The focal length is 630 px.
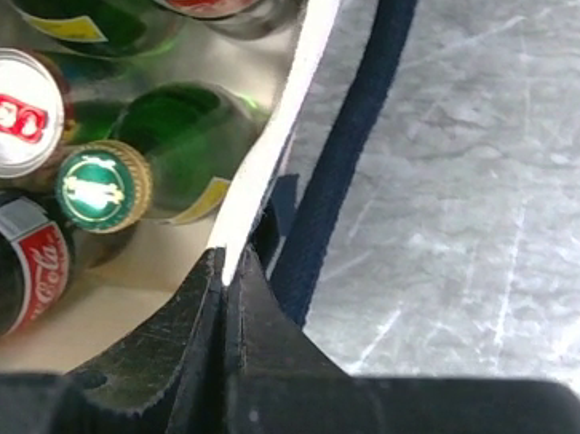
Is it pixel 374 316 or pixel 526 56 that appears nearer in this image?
pixel 526 56

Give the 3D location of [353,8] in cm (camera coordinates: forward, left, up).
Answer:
(35.1, -3.6, 11.7)

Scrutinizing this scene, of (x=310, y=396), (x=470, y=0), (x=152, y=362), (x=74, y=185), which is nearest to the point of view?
(x=310, y=396)

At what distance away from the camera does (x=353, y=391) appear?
0.112ft

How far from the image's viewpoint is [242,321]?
99mm

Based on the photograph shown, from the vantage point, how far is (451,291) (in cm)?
37.9

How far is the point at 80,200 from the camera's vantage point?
0.186 m

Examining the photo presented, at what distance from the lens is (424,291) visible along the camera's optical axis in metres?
0.380

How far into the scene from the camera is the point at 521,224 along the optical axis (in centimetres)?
36.9

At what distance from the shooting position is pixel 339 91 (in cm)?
36.0

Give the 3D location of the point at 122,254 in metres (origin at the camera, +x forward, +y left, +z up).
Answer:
(0.360, 0.097, -0.022)

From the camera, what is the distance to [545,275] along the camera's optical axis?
0.374 m

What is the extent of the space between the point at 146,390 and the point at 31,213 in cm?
21.1

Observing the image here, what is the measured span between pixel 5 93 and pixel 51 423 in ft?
0.768

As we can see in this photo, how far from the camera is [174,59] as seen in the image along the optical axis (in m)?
0.356

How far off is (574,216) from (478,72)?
9.9 cm

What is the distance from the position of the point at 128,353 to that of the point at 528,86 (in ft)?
1.056

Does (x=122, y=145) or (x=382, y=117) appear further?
(x=382, y=117)

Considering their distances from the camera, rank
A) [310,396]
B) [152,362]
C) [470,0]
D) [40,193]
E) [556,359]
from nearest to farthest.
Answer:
[310,396], [152,362], [40,193], [470,0], [556,359]

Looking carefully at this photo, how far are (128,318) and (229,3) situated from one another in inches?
6.90

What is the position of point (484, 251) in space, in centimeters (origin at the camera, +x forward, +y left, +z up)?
(37.3, -11.3, -2.0)

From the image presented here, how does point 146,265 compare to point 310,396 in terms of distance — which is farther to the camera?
point 146,265

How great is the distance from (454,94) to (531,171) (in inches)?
2.43
